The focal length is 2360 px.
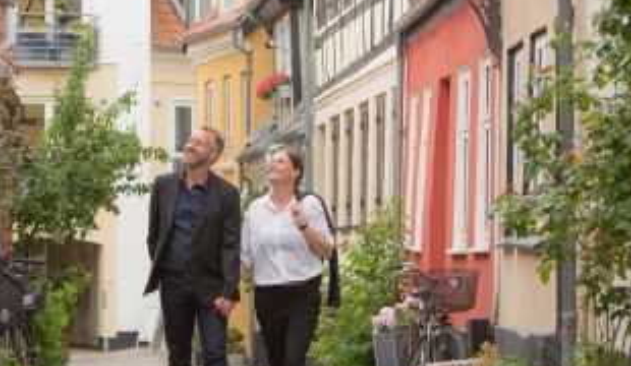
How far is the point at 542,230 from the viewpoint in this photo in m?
13.0

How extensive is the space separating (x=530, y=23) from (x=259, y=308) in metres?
4.40

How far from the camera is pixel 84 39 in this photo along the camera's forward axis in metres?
35.8

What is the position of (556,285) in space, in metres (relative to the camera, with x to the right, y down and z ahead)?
(1.61, 0.69, 15.77)

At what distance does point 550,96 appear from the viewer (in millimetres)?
13021

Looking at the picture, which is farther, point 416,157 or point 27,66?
point 27,66

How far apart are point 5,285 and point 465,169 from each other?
10282 millimetres

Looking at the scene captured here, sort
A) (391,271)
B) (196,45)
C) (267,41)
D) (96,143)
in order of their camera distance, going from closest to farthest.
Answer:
(391,271)
(96,143)
(267,41)
(196,45)

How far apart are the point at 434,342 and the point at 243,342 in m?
22.7

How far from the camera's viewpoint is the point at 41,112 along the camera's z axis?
5559 centimetres

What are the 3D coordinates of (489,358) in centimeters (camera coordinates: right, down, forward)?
(109, 111, 1482)

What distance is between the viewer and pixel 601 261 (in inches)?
487

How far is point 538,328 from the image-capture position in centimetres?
1652

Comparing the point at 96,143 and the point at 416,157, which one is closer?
the point at 416,157

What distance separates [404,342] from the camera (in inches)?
722

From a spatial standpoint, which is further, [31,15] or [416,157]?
[31,15]

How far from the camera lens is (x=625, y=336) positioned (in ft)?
41.9

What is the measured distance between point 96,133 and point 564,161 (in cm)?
2311

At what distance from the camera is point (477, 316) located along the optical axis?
1971 centimetres

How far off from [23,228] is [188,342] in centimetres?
2233

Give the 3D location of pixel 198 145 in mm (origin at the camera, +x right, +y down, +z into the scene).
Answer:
(-657, -212, 13246)

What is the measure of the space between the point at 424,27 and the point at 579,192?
11849 mm

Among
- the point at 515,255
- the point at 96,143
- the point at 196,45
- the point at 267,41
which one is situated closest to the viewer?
the point at 515,255
